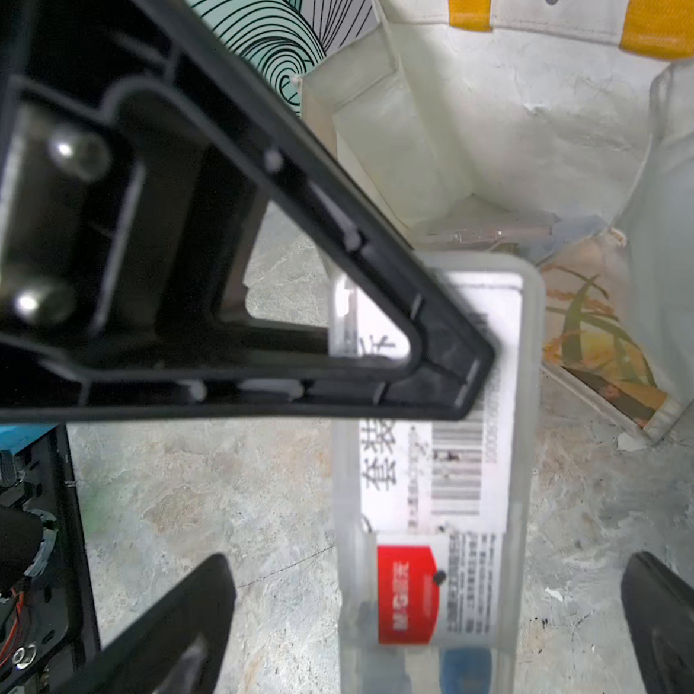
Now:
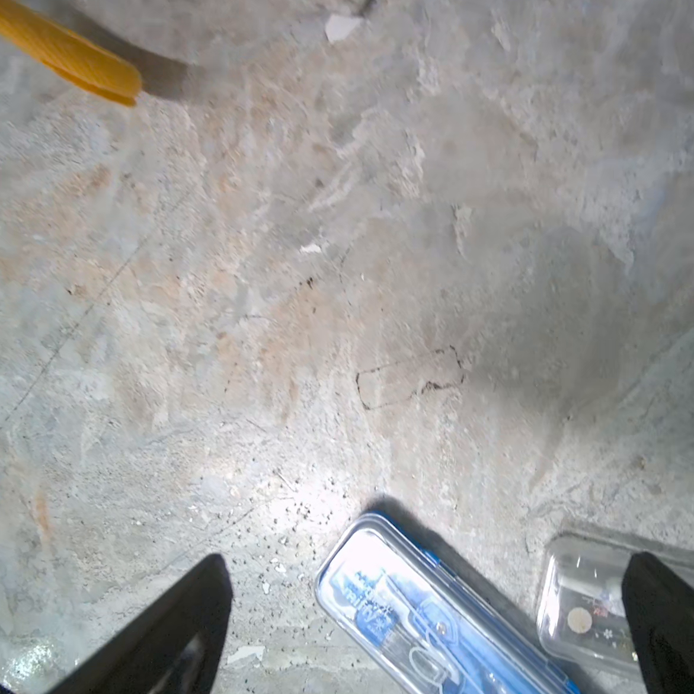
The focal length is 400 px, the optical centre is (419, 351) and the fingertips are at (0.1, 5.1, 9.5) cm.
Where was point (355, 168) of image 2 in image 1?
[613, 550]
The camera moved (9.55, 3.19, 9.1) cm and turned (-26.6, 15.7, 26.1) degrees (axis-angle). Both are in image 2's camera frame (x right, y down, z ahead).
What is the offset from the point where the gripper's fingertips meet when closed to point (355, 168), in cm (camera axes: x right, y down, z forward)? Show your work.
In image 1: (613, 550)
Lens distortion: small
Corrected for the turn = (613, 550) rotated by (26.6, -15.7, -26.1) degrees = (502, 282)
Disparity in x = 502 - 355 = 147 px
Pixels from centre = 502 - 419 = 83 px
Depth = (focal length × move right - pixels from centre × move ahead) / disparity = (400 × 9.55 - 83 × 9.1) / 147 = (3820 - 755.3) / 147 = 3064.7 / 147 = 20.8 cm
Right of the camera ≈ -3.3 cm
Down from the camera ≈ -8.9 cm
Offset = (right, down, depth) - fingertips = (-3.3, -8.9, 20.8) - (0.1, 5.1, 9.5) = (-3.4, -14.0, 11.3) cm
Is that point where the fingertips would close? no
